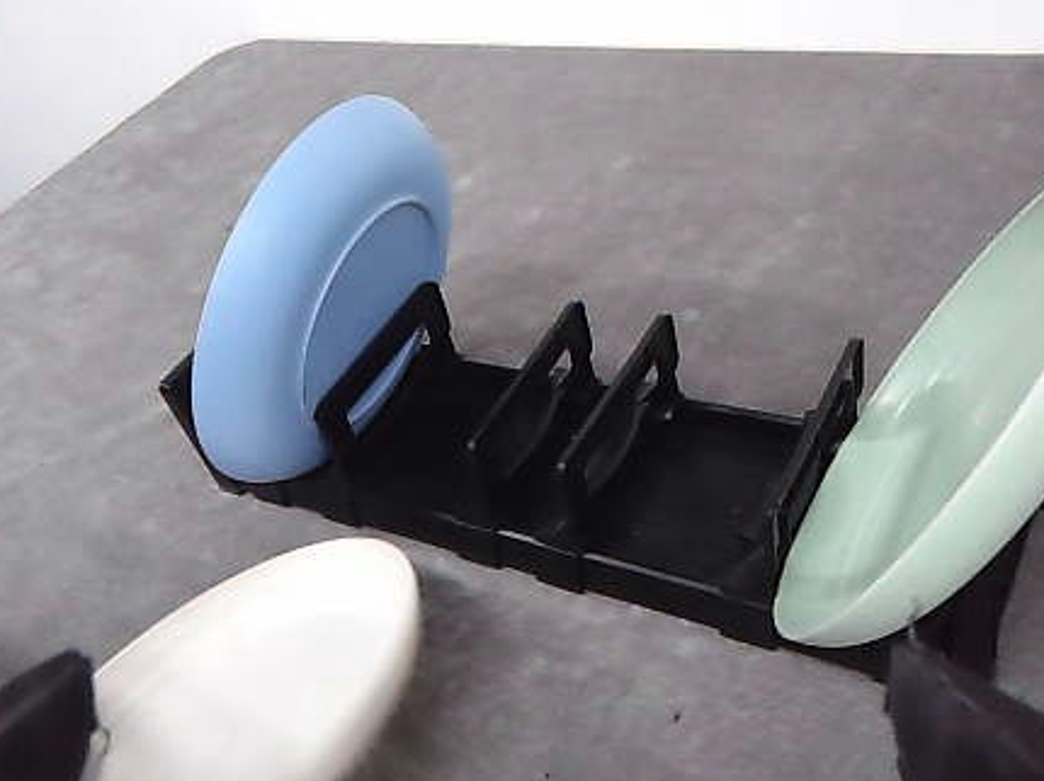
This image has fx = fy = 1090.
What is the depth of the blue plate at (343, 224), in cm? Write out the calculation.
Actual size ~ 18.5 cm
Opposite edges: (208, 454), (418, 121)
Apparent size = sqrt((418 - 208)**2 + (454 - 121)**2) = 394 px
Distance = focal length * actual size / apparent size = 1090 * 18.5 / 394 = 51.2 cm
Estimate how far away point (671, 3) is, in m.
0.833
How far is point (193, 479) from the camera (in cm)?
62.9
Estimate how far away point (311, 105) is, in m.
0.960
